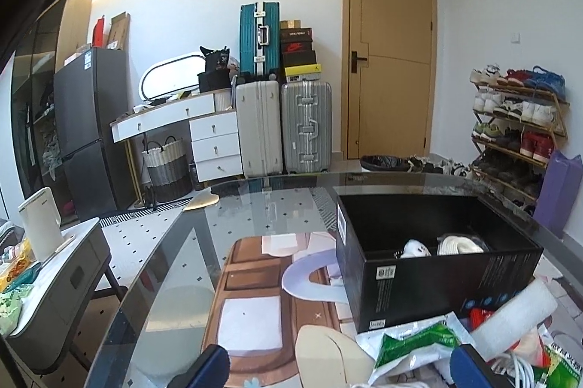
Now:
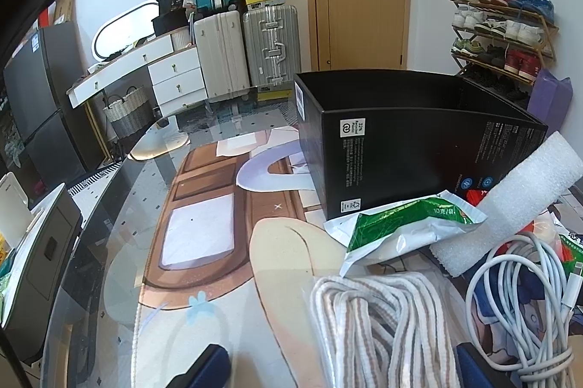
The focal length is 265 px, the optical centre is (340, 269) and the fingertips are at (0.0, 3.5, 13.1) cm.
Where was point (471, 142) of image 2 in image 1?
[475, 275]
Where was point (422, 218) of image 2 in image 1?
[430, 344]
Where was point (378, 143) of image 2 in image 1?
[403, 280]
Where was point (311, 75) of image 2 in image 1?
[351, 198]
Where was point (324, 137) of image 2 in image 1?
[364, 278]
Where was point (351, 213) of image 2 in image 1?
[377, 330]
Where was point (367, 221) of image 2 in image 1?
[390, 345]
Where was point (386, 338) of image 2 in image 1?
out of view
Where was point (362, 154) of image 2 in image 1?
[390, 290]
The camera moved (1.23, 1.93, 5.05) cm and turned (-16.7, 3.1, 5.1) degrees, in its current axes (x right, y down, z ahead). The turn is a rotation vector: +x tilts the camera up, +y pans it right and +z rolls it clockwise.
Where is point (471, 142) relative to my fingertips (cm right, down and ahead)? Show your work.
Match in image 1: (475, 275)
Lens distortion: too large to triangulate
Depth: about 13.7 cm
Right of the camera: about 8.2 cm
Down from the camera: about -8.0 cm
Offset = (right, down, depth) - fingertips = (8.2, -8.0, 13.7) - (0.0, 3.5, 13.1) = (8.2, -11.5, 0.6) cm
Is that point where the fingertips would close? no
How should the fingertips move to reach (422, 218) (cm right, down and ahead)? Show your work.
Match in image 1: (430, 344)
Lens distortion: too large to triangulate
Depth: about 11.6 cm
Right of the camera: about 3.7 cm
Down from the camera: about -2.4 cm
Offset = (right, down, depth) - fingertips = (3.7, -2.4, 11.6) - (0.0, 3.5, 13.1) = (3.7, -5.9, -1.5) cm
Is that point where the fingertips would close? no
